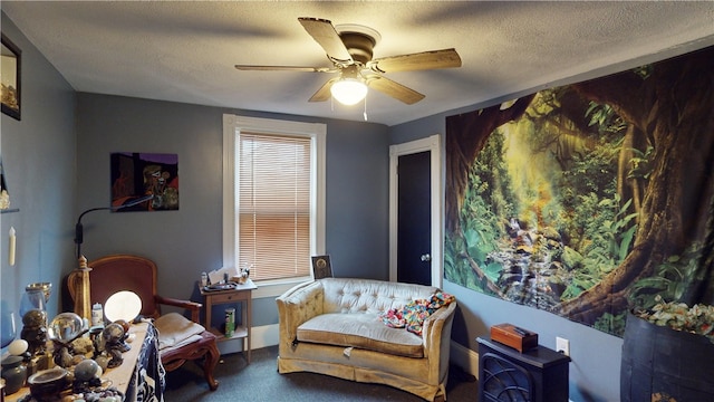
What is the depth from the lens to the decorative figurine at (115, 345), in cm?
183.3
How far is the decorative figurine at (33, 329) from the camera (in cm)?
164.8
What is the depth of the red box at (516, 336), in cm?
243.8
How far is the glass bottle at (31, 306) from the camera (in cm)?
176.2
